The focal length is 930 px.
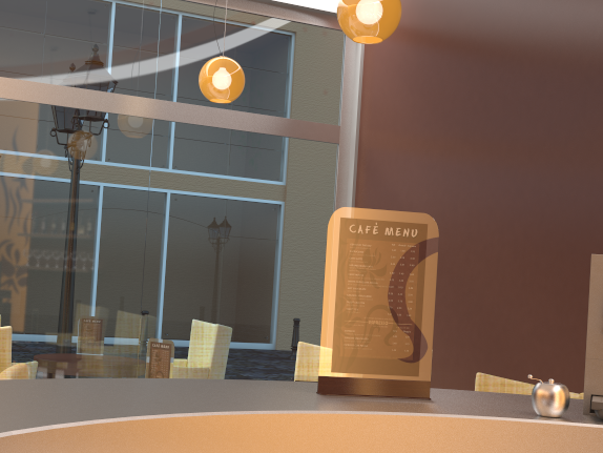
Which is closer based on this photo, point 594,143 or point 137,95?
point 594,143

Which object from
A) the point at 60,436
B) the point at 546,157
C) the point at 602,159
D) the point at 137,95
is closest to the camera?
the point at 60,436

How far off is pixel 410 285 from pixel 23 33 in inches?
196

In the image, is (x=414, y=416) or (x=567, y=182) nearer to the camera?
(x=414, y=416)

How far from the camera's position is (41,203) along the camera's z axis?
20.9 ft

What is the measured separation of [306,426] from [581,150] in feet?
12.5

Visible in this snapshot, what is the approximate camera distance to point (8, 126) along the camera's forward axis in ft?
20.6

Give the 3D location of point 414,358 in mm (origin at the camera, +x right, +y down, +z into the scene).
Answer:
(251, 296, 2093)

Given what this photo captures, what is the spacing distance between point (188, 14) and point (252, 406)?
18.3 ft

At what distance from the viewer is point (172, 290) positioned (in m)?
6.78

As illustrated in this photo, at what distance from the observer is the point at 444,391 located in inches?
90.1

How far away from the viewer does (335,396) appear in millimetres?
2004

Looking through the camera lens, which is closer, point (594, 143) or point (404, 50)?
point (594, 143)

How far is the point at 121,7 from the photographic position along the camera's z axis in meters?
6.68

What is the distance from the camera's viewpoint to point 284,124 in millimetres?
7233

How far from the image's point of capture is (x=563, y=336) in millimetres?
5138

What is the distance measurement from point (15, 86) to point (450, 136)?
9.74 feet

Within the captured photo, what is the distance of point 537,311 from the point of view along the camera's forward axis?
537 cm

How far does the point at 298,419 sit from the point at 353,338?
1.23 feet

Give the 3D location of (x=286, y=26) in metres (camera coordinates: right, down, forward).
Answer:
(-0.12, -1.54, 7.28)

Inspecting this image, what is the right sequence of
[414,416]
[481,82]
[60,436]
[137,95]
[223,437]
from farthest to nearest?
[137,95], [481,82], [414,416], [223,437], [60,436]

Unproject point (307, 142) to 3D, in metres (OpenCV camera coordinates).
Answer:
(0.04, -0.65, 7.33)

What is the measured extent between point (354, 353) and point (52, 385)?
66cm
